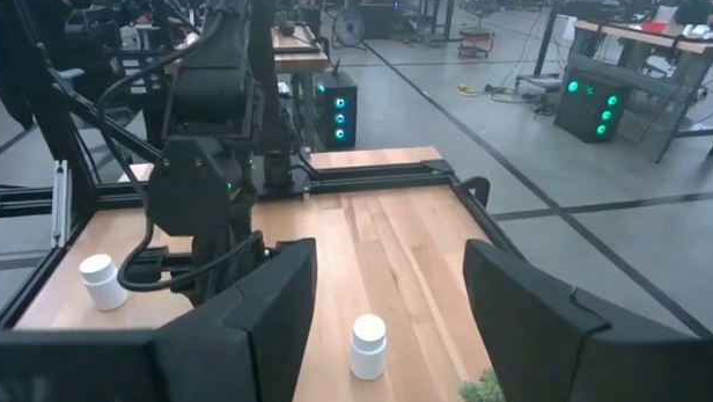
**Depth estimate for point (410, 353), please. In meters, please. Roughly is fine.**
0.47 meters

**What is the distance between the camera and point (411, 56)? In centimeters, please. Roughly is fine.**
545 centimeters

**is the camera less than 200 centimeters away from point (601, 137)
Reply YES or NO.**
NO

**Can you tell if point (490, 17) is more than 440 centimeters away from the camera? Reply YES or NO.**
YES

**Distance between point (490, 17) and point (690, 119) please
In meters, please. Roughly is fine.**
3.34 meters

